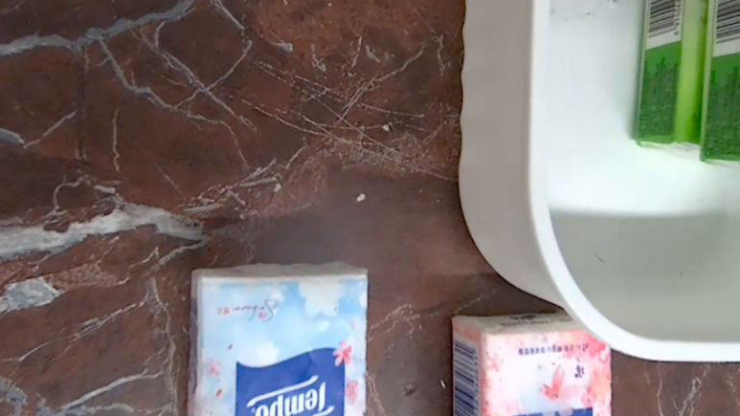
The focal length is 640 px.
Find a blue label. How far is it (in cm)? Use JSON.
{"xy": [292, 397], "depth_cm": 18.5}
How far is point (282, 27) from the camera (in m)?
0.223
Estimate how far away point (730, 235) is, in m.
0.279
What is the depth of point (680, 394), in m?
0.272
